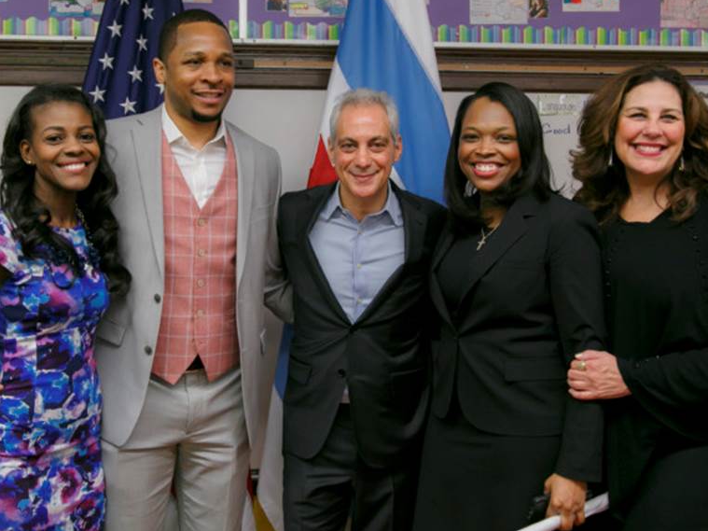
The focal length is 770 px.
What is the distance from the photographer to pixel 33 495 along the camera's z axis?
179 centimetres

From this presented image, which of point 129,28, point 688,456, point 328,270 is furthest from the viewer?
point 129,28

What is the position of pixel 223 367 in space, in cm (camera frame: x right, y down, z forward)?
(-36, 28, 212)

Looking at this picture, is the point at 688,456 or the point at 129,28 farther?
the point at 129,28

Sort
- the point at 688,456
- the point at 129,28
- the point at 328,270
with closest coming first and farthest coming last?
the point at 688,456 → the point at 328,270 → the point at 129,28

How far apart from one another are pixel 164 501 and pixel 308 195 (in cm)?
96

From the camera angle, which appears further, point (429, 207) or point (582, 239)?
point (429, 207)

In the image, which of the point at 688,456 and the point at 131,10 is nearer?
the point at 688,456

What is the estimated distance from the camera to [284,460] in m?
2.17

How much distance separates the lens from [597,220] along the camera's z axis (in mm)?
1982

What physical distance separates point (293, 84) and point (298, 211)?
2.23 ft

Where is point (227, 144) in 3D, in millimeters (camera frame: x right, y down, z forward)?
(-358, -342, 2169)

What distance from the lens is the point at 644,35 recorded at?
111 inches

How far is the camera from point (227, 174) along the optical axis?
212 centimetres

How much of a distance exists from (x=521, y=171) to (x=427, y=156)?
26.6 inches

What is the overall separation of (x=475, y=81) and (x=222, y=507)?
1669 mm

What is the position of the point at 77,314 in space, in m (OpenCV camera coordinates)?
(-0.67, 0.12, 1.86)

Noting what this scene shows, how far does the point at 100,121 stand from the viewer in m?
1.99

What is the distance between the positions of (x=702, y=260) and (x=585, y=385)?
0.39 meters

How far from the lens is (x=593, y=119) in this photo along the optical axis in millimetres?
2001

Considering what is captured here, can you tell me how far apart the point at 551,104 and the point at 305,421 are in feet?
4.90

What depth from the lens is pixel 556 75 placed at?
9.18 ft

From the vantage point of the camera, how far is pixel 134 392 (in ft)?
6.63
